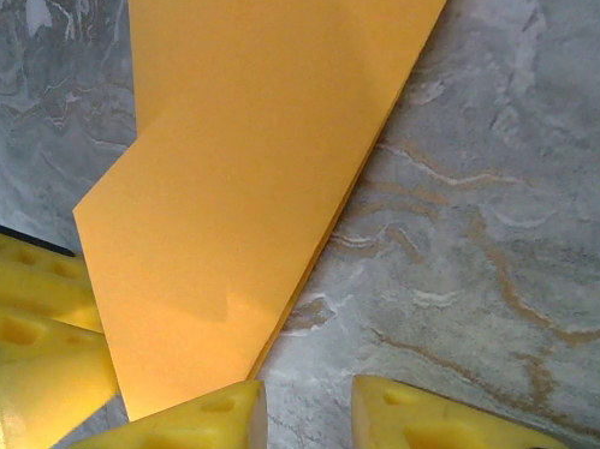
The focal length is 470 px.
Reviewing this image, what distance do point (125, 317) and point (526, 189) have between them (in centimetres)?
10.4

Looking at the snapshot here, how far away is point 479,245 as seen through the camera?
0.077 meters

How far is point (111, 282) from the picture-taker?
12.9cm

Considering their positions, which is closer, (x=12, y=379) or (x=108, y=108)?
(x=12, y=379)

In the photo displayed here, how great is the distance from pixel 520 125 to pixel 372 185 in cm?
2.8

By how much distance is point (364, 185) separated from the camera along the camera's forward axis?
0.089 metres

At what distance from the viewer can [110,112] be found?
14.7 centimetres

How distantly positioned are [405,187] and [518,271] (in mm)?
23

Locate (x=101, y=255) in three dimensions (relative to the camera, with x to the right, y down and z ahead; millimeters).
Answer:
(-55, 8, 130)

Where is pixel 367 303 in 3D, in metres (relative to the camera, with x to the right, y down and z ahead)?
(0.013, 0.016, 0.094)

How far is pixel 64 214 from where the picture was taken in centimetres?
18.5

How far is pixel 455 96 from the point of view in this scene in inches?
2.94

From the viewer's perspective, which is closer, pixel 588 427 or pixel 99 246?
pixel 588 427

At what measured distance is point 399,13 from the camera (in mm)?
76

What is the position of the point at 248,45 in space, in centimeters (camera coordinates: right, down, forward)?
(-1.1, -3.7, 9.6)

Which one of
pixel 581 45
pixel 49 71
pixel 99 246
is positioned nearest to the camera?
pixel 581 45

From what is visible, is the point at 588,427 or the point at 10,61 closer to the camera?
the point at 588,427

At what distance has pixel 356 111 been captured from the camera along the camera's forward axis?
0.278 feet

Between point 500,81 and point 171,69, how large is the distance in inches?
3.07

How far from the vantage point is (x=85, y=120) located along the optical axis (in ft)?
0.520

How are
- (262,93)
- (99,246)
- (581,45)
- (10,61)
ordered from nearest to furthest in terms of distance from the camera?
(581,45) → (262,93) → (99,246) → (10,61)

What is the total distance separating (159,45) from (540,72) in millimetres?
88
